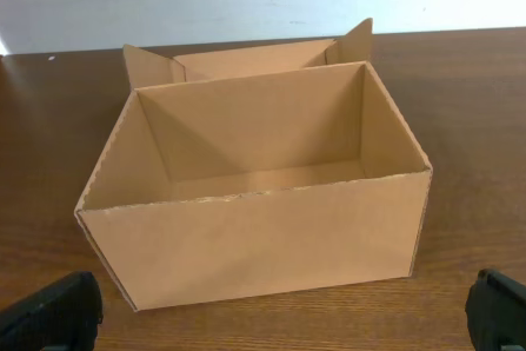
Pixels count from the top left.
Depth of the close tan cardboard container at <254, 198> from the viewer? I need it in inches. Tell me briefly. The distance from the camera to the close tan cardboard container at <254, 198> is 8.2 inches.
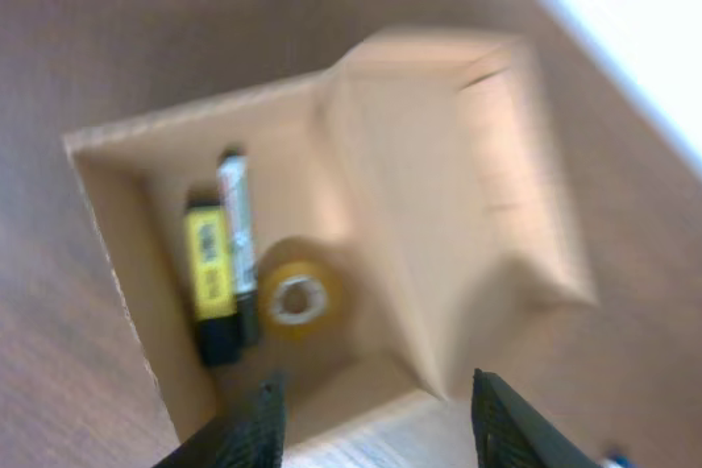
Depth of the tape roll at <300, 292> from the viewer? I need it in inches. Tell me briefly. The distance from the camera to the tape roll at <300, 292> is 12.6 inches.
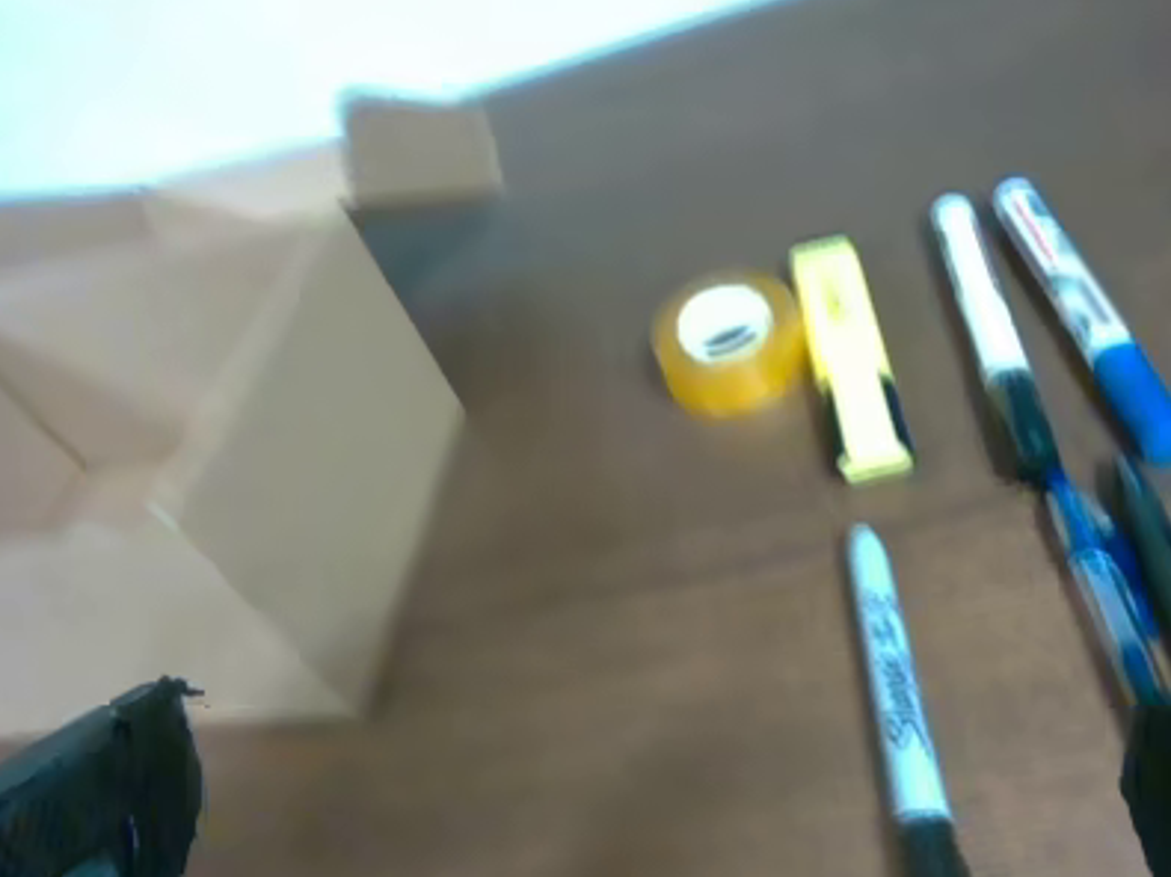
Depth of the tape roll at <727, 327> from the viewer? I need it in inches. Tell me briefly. The distance from the camera to the tape roll at <727, 327> is 14.1 inches.
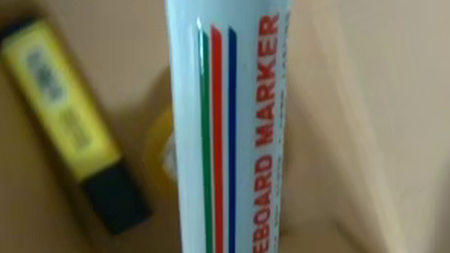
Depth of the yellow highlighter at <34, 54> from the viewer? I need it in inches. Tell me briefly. The distance from the camera to the yellow highlighter at <34, 54> is 9.4 inches.
